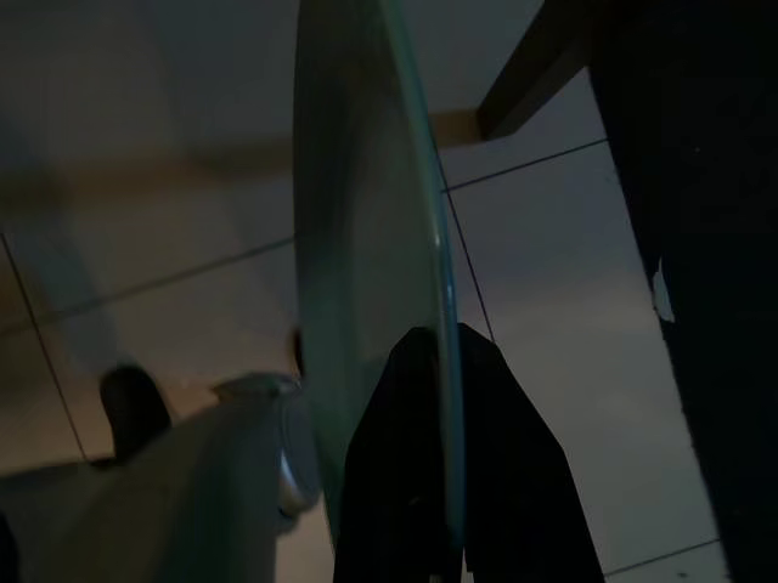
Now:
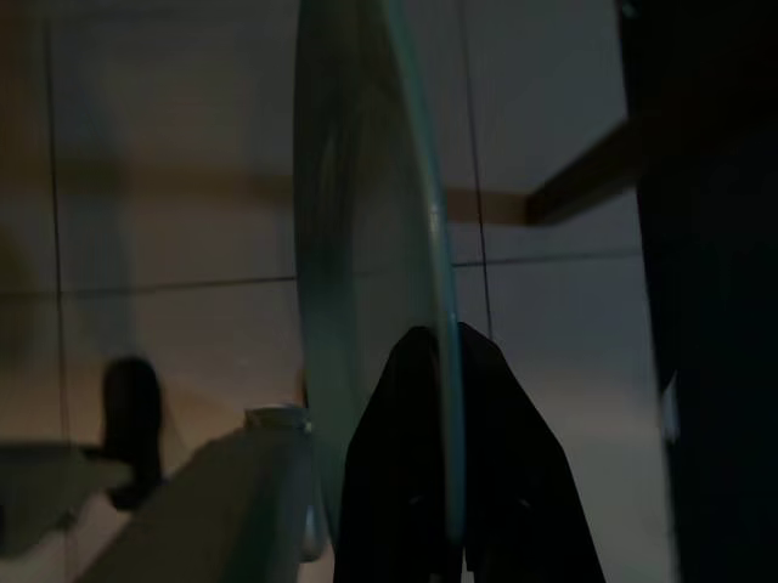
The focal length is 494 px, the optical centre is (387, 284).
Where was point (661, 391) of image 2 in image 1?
[650, 277]
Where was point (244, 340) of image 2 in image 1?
[228, 323]
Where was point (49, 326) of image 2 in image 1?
[33, 354]
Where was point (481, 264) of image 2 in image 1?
[445, 191]
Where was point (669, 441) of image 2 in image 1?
[666, 322]
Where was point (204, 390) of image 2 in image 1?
[202, 380]
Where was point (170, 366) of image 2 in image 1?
[162, 365]
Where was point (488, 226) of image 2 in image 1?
[444, 151]
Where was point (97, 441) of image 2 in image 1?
[112, 451]
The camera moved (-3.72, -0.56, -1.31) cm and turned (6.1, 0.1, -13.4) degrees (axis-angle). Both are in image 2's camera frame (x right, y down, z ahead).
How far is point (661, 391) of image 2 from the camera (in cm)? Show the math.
Match in image 1: (650, 277)
Lens distortion: small
Without the rotation = (650, 277) rotated by (-6.1, -0.1, 13.4) degrees = (640, 391)
Disparity in x = 640 − 661 = -21 px
Pixels from centre = 640 − 387 = 253 px
Depth = (focal length × move right − pixels from centre × move ahead) ÷ disparity = (494 × (-3.72) − 253 × (-1.31)) ÷ (-21) = (-1837.68 − (-331.43)) ÷ (-21) = -1506.25 ÷ (-21) = 71.7 cm
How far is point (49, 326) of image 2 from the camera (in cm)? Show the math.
Match in image 1: (33, 354)
Lens distortion: small
Without the rotation = (33, 354) rotated by (-6.1, -0.1, 13.4) degrees = (15, 322)
Disparity in x = 15 − 49 = -34 px
Pixels from centre = 15 − 387 = -372 px
Depth = (focal length × move right − pixels from centre × move ahead) ÷ disparity = (494 × (-3.72) − (-372) × (-1.31)) ÷ (-34) = (-1837.68 − 487.32) ÷ (-34) = -2325 ÷ (-34) = 68.4 cm
